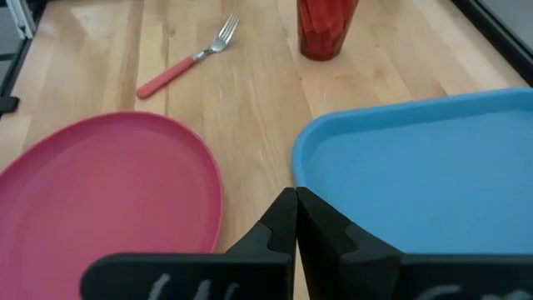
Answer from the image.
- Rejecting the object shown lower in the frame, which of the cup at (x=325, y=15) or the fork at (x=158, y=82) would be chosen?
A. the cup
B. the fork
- A
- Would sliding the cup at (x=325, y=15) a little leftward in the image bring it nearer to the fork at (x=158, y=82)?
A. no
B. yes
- B
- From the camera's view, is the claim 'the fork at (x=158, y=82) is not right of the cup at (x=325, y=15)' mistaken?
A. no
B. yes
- A
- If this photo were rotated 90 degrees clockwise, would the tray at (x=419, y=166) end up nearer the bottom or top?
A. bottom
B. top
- A
